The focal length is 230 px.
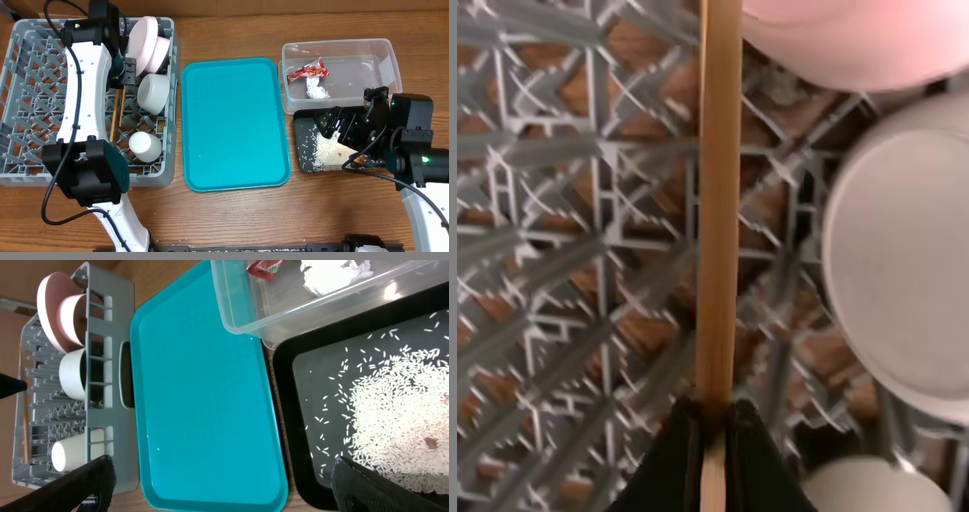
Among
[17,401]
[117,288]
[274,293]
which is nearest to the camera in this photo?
[274,293]

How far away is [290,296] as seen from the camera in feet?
1.01

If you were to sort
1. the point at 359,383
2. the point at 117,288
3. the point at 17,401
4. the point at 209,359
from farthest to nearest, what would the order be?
the point at 17,401 > the point at 117,288 > the point at 209,359 > the point at 359,383

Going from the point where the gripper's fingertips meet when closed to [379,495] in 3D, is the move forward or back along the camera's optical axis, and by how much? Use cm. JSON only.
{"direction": "back", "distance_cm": 2.8}

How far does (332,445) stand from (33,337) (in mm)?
943

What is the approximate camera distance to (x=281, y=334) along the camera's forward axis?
0.810 ft

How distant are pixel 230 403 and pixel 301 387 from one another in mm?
111

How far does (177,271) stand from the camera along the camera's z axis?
46.4cm

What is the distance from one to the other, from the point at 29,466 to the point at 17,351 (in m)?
0.44

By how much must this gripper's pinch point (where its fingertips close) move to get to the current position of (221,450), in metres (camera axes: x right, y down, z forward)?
(-0.002, 0.067, 0.256)

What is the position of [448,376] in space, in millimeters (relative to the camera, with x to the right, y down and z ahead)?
(208, -8, 208)

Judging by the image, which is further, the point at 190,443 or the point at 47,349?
the point at 47,349

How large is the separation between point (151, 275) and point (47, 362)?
1.752ft

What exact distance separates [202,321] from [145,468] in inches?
11.98

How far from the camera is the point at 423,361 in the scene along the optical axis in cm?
21.9

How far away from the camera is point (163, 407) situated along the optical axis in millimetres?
443

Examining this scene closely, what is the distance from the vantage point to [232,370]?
1.159 ft

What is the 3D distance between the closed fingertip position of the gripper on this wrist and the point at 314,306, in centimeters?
16.1

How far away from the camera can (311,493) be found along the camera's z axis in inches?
10.04

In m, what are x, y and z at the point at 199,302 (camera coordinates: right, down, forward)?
(-0.043, -0.151, 0.413)

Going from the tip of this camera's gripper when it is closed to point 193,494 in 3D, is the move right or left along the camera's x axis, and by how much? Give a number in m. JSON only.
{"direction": "left", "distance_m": 0.048}

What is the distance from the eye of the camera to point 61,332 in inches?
18.20

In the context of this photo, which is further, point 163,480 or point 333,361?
point 163,480

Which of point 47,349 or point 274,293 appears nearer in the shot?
point 274,293

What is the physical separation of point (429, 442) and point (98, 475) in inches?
10.71

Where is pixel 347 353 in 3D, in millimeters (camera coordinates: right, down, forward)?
(143, -36, 259)

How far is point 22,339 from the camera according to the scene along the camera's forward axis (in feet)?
2.45
